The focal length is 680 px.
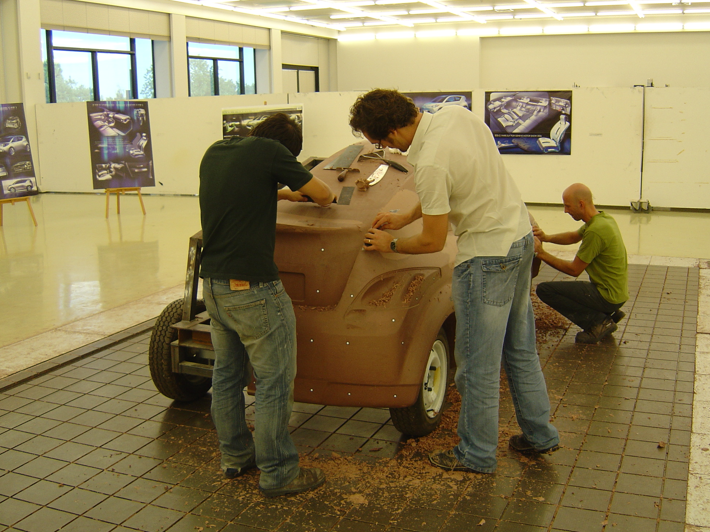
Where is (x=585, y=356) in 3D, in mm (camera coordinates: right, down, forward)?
(1513, 592, 4435)

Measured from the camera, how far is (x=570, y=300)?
15.6 ft

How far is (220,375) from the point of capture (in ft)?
9.68

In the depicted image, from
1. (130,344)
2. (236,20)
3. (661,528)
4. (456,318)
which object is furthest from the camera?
(236,20)

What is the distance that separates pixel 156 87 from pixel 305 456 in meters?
19.1

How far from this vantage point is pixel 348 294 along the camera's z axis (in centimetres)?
313

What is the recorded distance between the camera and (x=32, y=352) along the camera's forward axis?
4720 mm

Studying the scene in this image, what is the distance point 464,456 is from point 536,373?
509mm

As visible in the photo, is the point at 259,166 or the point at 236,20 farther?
the point at 236,20

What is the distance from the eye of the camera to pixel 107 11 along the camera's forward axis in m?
17.9

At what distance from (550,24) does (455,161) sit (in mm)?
22147

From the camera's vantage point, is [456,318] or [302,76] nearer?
[456,318]

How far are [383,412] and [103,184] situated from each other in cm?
1032

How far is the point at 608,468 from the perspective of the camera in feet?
9.75

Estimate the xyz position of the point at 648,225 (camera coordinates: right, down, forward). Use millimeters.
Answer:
(4395, -600, 10098)

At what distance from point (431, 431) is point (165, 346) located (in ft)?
4.96

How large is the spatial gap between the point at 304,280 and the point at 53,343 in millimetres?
2647

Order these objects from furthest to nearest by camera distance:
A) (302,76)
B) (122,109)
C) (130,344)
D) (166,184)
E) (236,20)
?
(302,76) > (236,20) > (166,184) > (122,109) > (130,344)

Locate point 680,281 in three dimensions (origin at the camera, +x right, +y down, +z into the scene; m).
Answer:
(3.10, 0.15, 6.44)

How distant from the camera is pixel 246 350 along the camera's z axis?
2.97m

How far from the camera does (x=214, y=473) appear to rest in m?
3.03

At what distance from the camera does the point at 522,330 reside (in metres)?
3.03

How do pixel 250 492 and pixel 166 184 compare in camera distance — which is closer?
pixel 250 492
